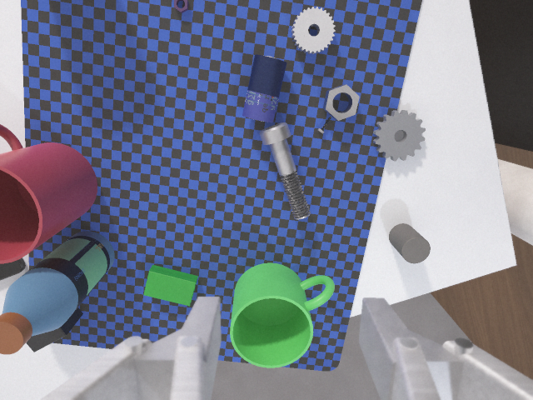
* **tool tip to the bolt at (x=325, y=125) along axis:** 30.2 centimetres
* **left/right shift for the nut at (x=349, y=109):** right by 7.9 centimetres
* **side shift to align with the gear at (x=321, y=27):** right by 4.8 centimetres
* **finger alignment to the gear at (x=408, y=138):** right by 14.7 centimetres and up by 2.6 centimetres
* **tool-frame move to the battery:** left by 0.9 centimetres, up by 7.8 centimetres and forward by 27.3 centimetres
